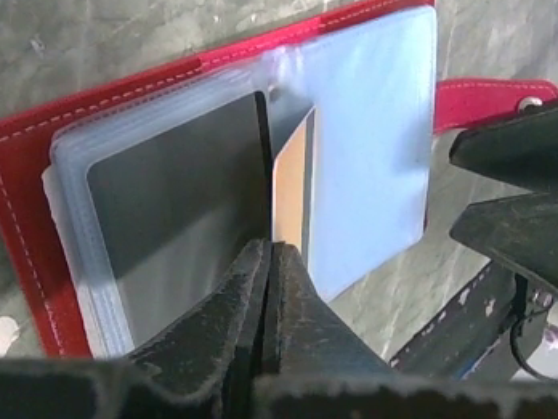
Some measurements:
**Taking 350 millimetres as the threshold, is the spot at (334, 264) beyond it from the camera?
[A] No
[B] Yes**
A

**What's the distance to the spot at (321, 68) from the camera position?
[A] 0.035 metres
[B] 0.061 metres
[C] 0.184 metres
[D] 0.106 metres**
C

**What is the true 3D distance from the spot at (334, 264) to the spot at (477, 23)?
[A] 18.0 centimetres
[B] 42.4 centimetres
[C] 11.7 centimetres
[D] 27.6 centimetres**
C

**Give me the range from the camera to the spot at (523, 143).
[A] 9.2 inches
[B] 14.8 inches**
A

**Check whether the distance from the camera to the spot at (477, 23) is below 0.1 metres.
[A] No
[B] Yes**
A

